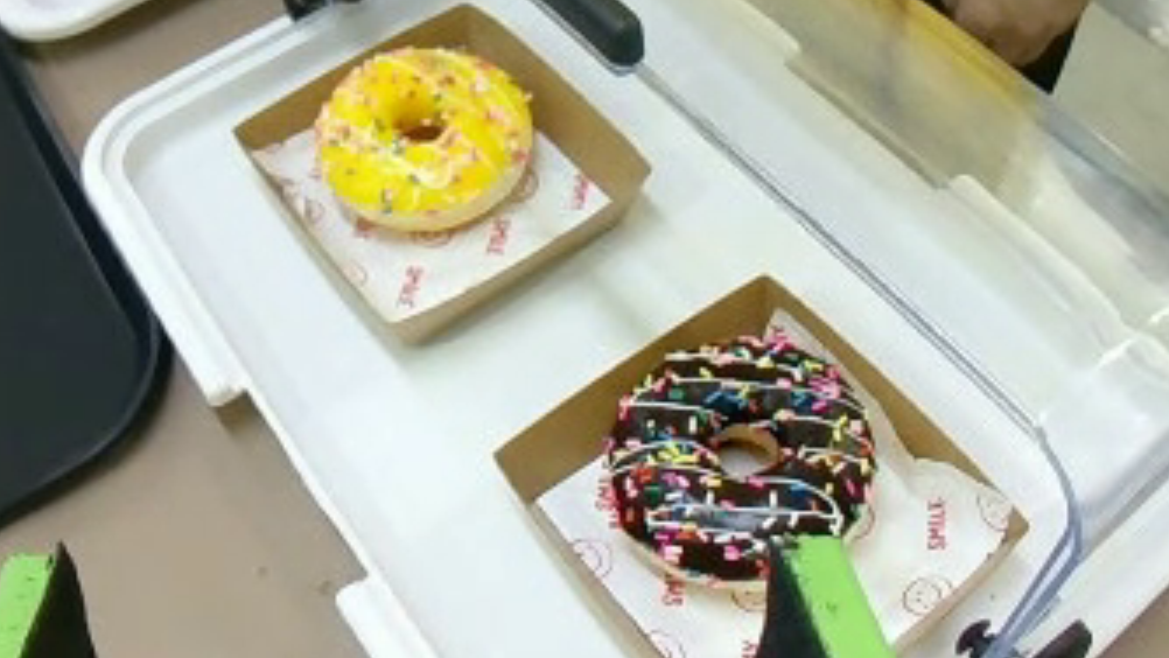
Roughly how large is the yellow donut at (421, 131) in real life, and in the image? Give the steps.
Actual span ≈ 9.3 cm
Edges: (320, 140), (530, 140)
Span in pixels = 530 - 320 = 210 px
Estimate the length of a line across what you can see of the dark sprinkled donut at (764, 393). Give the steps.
Actual span ≈ 9.6 cm
Edges: (614, 491), (869, 428)
Span in pixels = √((869 - 614)² + (491 - 428)²) = 263 px
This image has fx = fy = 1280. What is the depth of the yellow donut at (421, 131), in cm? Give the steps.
Depth = focal length × actual span / span in pixels = 1280 × 9.3 / 210 = 56.7 cm
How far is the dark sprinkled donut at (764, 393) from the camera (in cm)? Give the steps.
Depth = focal length × actual span / span in pixels = 1280 × 9.6 / 263 = 46.7 cm
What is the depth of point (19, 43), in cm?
70.6
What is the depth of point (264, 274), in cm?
57.2
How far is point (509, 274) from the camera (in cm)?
52.8
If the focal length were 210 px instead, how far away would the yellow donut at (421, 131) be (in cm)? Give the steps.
Depth = focal length × actual span / span in pixels = 210 × 9.3 / 210 = 9.3 cm
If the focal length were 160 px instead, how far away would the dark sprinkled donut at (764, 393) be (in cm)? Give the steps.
Depth = focal length × actual span / span in pixels = 160 × 9.6 / 263 = 5.8 cm
